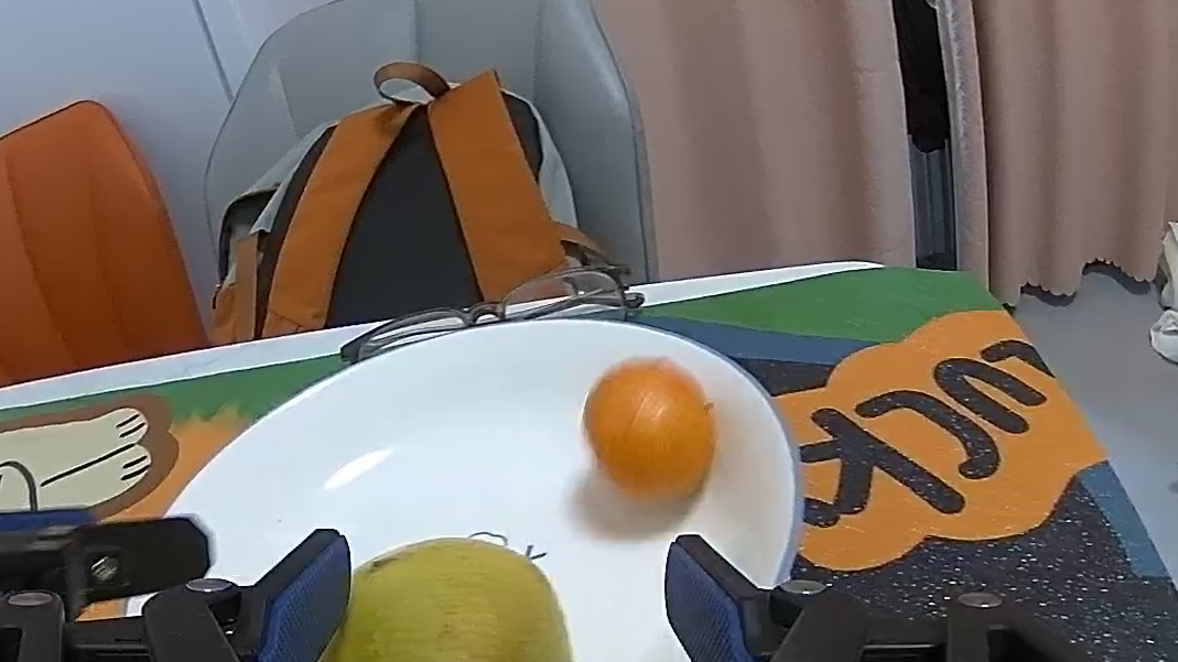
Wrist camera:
Can you estimate how wide the orange near (647,415) actually is (centimetres)? Roughly is fine.
=> I'd say 4cm.
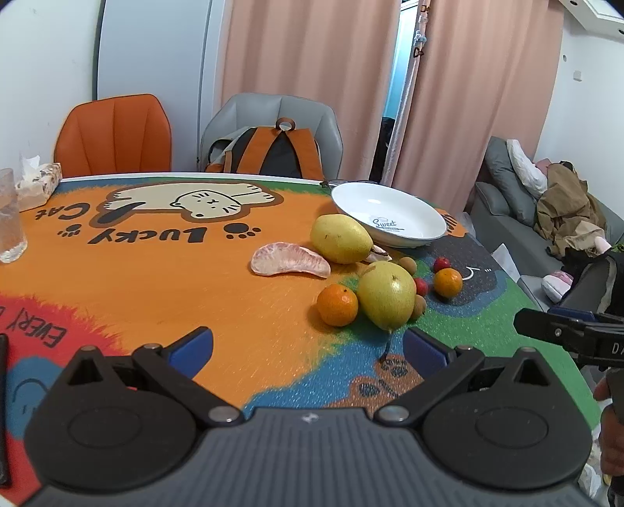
Can you estimate how wide the yellow fruit near (339,238) actually is (centimetres)? Roughly is fine.
=> I'd say 8cm.
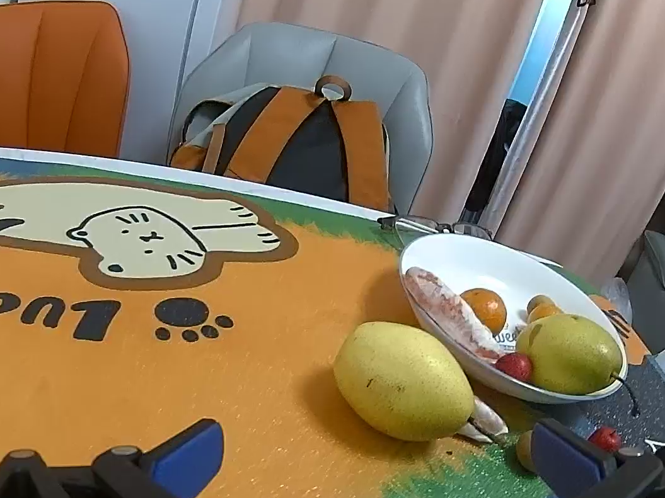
Can you estimate how wide the yellow pear near (402,381) actually is (centimetres)? Roughly is fine.
=> I'd say 8cm.
